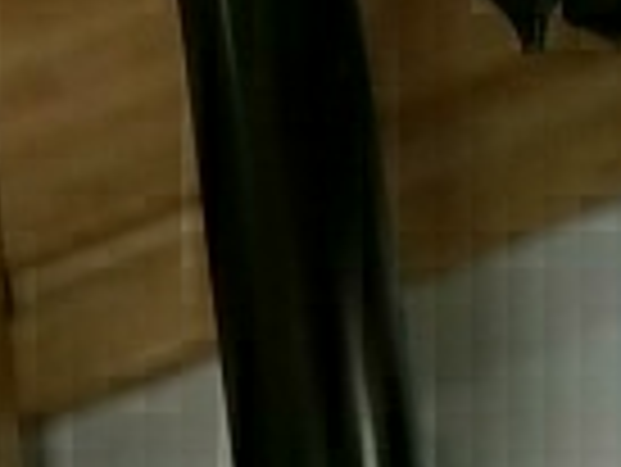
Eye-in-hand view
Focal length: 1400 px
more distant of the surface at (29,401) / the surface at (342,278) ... the surface at (29,401)
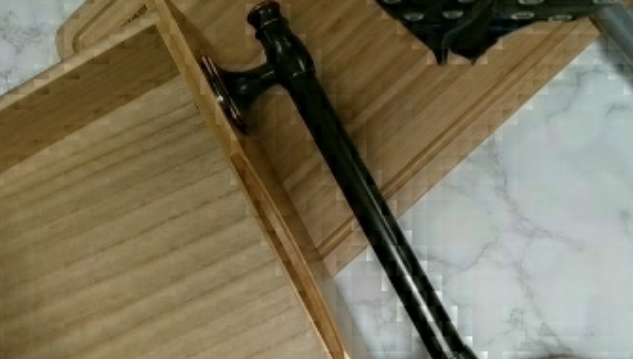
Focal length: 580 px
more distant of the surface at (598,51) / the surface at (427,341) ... the surface at (598,51)
